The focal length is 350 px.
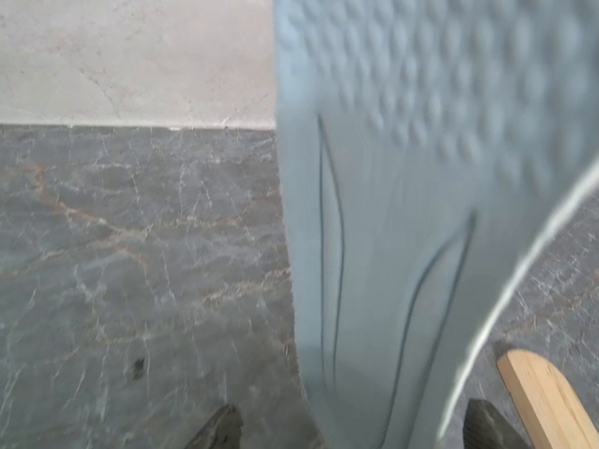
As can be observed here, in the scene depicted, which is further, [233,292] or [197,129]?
[197,129]

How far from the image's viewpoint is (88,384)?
0.549 feet

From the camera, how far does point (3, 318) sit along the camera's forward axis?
0.605 feet

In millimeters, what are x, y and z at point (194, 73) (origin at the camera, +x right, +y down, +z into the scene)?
(-76, -108, 288)

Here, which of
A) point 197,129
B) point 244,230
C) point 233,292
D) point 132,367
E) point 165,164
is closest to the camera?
point 132,367

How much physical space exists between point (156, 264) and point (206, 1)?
0.564 ft

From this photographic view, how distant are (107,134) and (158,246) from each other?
10.4 cm

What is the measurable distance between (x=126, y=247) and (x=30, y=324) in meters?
0.052

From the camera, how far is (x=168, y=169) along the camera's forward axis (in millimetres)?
258

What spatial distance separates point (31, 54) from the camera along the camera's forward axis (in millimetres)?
264

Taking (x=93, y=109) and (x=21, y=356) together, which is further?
(x=93, y=109)

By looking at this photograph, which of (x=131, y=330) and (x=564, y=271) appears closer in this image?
(x=131, y=330)

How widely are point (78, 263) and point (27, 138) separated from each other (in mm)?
108

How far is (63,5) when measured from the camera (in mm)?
249

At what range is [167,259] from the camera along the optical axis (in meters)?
0.212

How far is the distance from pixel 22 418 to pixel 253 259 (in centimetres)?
11.4

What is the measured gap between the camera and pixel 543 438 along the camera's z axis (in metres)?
0.152

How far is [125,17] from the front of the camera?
0.845 feet

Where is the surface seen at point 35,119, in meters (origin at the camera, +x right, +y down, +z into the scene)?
(-0.177, -0.067, 0.276)

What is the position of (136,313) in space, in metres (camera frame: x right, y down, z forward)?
(-0.078, 0.042, 0.190)

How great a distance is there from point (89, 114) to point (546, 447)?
34.6 cm

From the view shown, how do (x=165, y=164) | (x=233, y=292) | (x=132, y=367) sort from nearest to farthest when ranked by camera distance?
(x=132, y=367)
(x=233, y=292)
(x=165, y=164)

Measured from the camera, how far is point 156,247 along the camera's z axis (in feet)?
0.709
